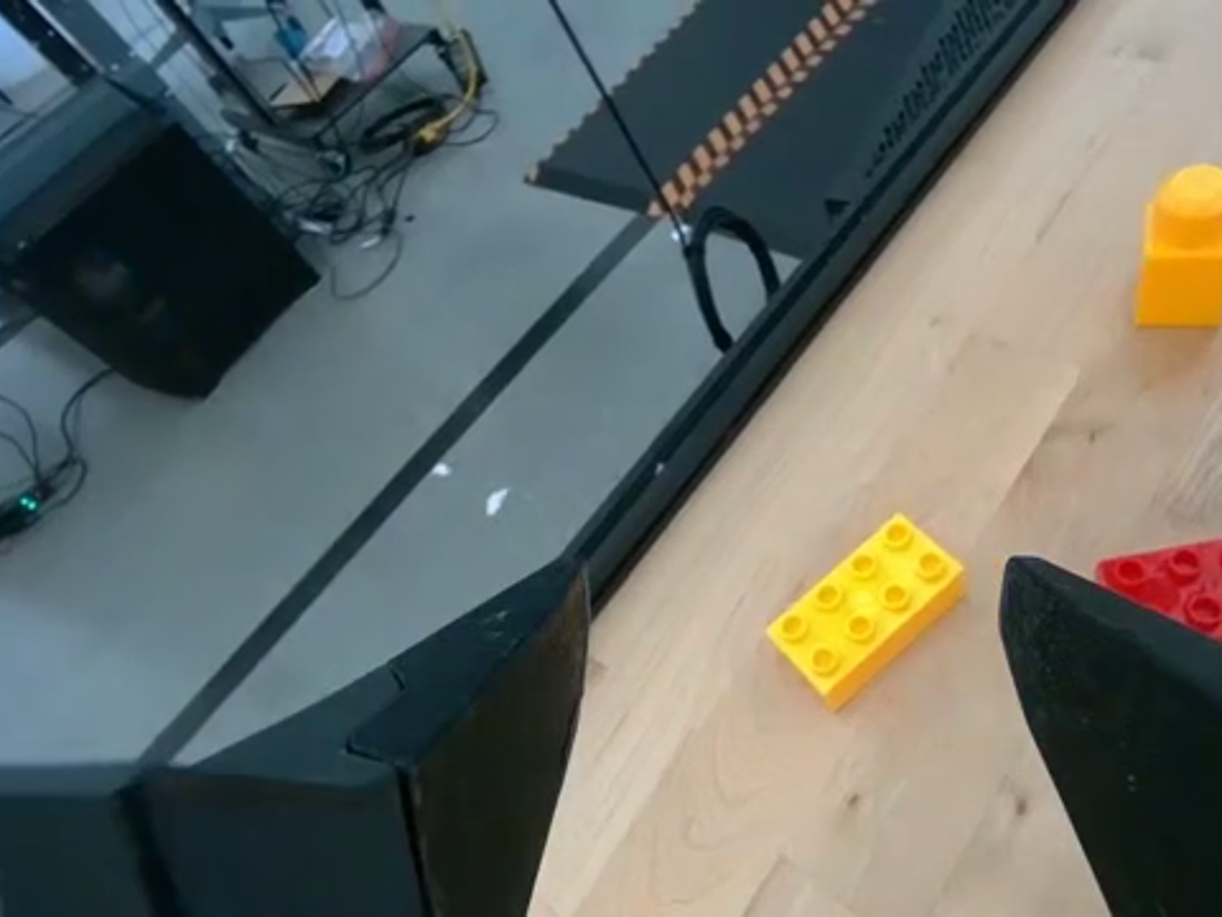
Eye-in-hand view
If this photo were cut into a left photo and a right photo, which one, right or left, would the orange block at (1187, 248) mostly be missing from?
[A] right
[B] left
[B] left

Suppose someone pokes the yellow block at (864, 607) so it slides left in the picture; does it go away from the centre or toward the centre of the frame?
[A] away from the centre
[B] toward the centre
[B] toward the centre

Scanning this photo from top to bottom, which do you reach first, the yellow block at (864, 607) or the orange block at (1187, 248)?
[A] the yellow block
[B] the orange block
[B] the orange block

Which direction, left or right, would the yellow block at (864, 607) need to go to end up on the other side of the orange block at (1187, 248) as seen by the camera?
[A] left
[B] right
[B] right

